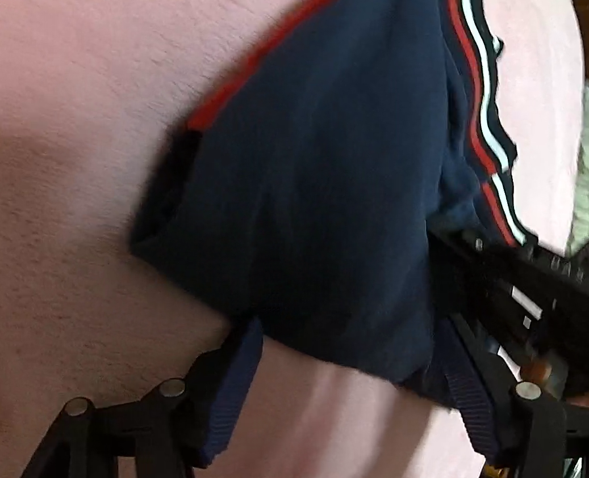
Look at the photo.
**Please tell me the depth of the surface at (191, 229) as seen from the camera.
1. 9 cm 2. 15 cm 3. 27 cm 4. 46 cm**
1.

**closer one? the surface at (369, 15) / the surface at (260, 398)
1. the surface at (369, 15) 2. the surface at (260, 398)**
1.

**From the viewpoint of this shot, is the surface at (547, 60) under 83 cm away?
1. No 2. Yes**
2.

